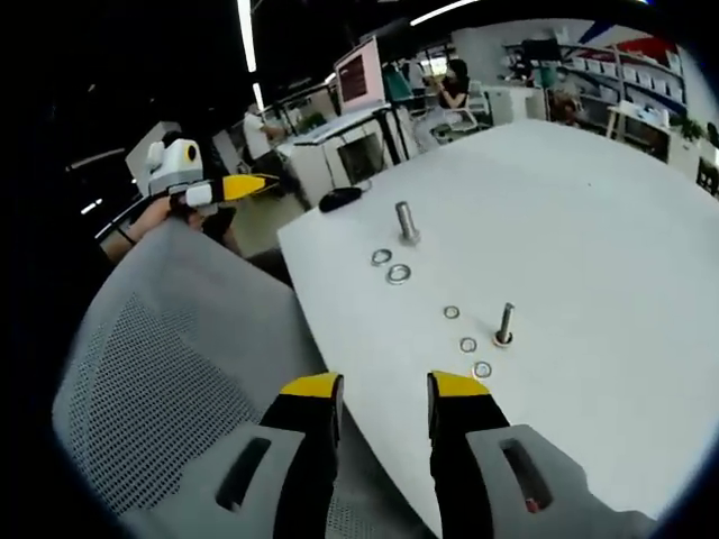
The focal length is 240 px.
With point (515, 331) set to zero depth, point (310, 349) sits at 3.9 in.
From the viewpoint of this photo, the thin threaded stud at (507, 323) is 7.3 in away.
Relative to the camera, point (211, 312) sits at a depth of 7.9 in.
